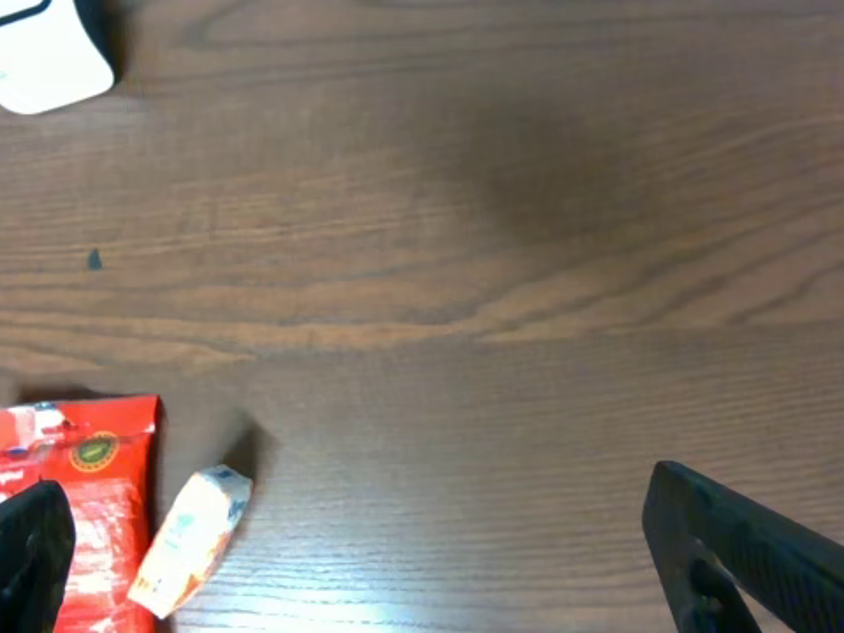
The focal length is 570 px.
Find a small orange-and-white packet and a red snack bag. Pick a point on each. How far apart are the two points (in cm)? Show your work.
Small orange-and-white packet: at (203, 517), depth ≈ 30.3 cm
Red snack bag: at (71, 442), depth ≈ 35.2 cm
Difference across the image ≈ 9.9 cm
Depth difference = 35.2 - 30.3 = 4.9 cm
Total distance = sqrt(difference across the image^2 + depth difference^2) = sqrt(9.9^2 + 4.9^2) = 11.0 cm
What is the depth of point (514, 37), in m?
0.381
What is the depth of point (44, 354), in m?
0.391
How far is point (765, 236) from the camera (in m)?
0.333
